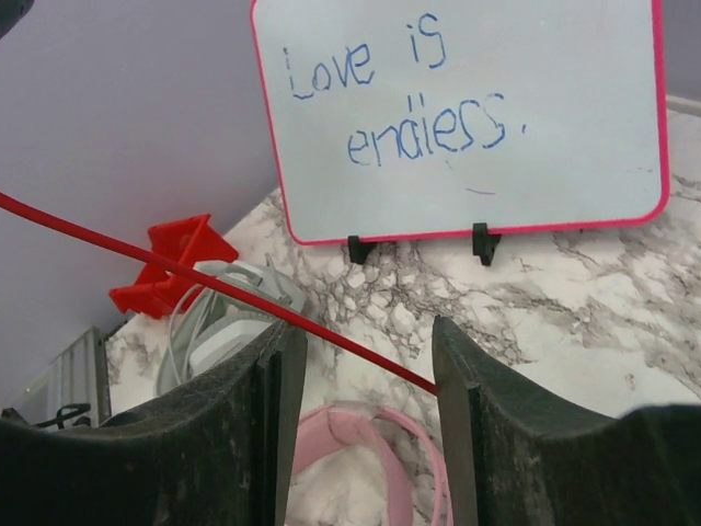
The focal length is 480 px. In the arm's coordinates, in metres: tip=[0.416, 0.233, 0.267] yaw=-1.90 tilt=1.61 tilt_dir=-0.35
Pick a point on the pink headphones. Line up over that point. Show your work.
Pink headphones: at (337, 426)
Spot straight below the gripper: (544, 522)
Gap right in the image ≈ -0.145 m
Gap up in the image ≈ 0.081 m
Image right, in the arm's axes = (cos(yaw), sin(yaw)) = (cos(-1.90), sin(-1.90)) = (-0.323, -0.946)
Image up, in the arm's axes = (-sin(yaw), cos(yaw)) = (0.946, -0.323)
Move = gap right · image right + gap up · image up = -0.145 · (-0.323, -0.946) + 0.081 · (0.946, -0.323) = (0.123, 0.111) m
Target = tip + move = (0.416, 0.233) + (0.123, 0.111) = (0.539, 0.344) m
Length of the move = √(0.123² + 0.111²) = 0.166 m
Already lined up (within 0.02 m)? 0.166 ≥ 0.02, so no
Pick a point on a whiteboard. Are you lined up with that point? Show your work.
Whiteboard: at (467, 112)
Spot straight below the gripper: (544, 522)
Gap right in the image ≈ 0.027 m (measured in the arm's xy plane; from this camera angle, the point appears left of the landing spot)
Gap up in the image ≈ 0.313 m
Image right, in the arm's axes = (cos(yaw), sin(yaw)) = (cos(-1.90), sin(-1.90)) = (-0.323, -0.946)
Image up, in the arm's axes = (-sin(yaw), cos(yaw)) = (0.946, -0.323)
Move = gap right · image right + gap up · image up = 0.027 · (-0.323, -0.946) + 0.313 · (0.946, -0.323) = (0.287, -0.127) m
Target = tip + move = (0.416, 0.233) + (0.287, -0.127) = (0.703, 0.106) m
Length of the move = √(0.287² + (-0.127)²) = 0.314 m
Lined up (within 0.02 m)? 0.314 ≥ 0.02, so no
